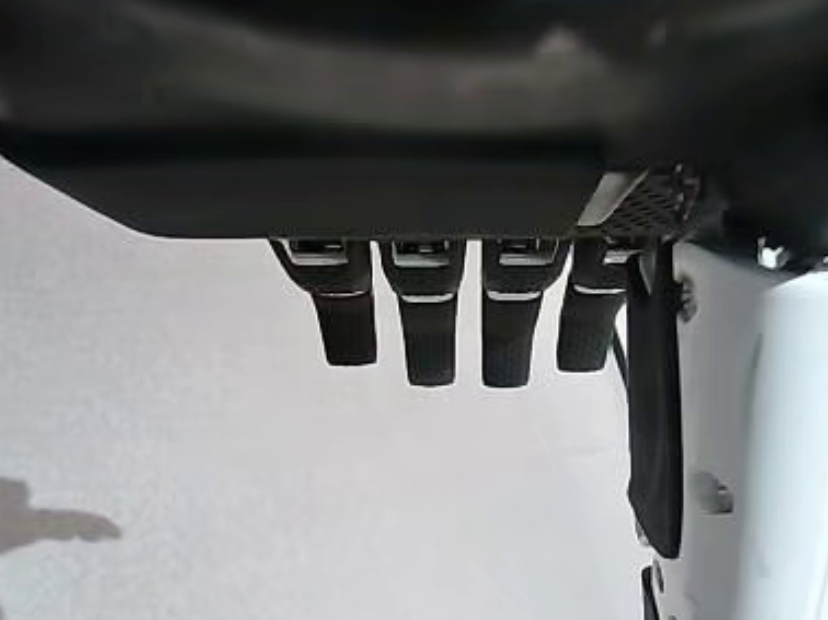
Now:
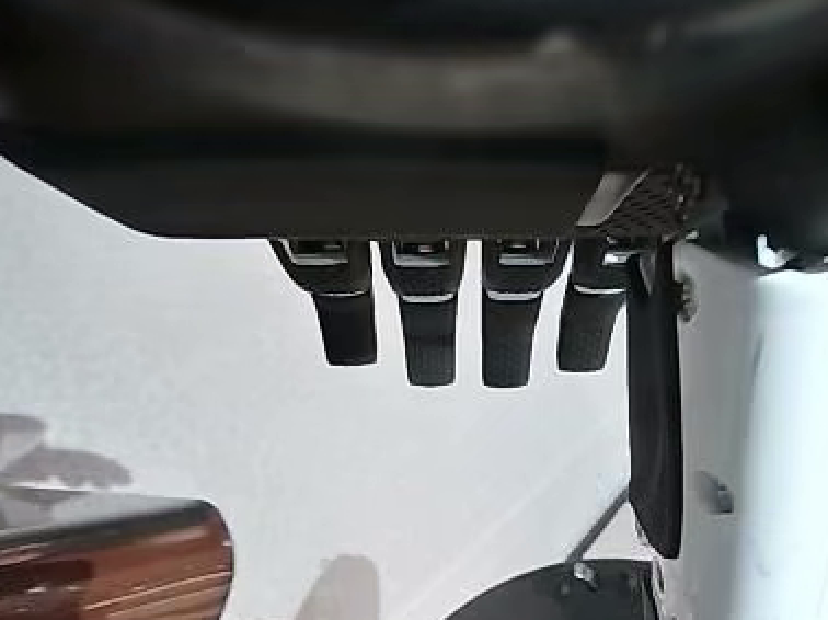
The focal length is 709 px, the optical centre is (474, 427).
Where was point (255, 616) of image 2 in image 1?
out of view
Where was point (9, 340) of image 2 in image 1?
[36, 543]
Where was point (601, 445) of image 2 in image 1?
out of view
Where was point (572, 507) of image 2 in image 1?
out of view
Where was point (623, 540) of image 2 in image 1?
out of view
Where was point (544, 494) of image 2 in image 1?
out of view
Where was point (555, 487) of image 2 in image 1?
out of view
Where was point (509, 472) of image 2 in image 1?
out of view
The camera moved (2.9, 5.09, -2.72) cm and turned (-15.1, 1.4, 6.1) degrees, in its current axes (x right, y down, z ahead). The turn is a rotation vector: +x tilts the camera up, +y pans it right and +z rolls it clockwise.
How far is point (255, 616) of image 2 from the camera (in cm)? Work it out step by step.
In image 1: out of view, so can't triangulate
Depth by eye ~ 71.3 cm
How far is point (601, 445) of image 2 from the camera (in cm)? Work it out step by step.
In image 1: out of view, so can't triangulate
Depth by eye ~ 128.9 cm
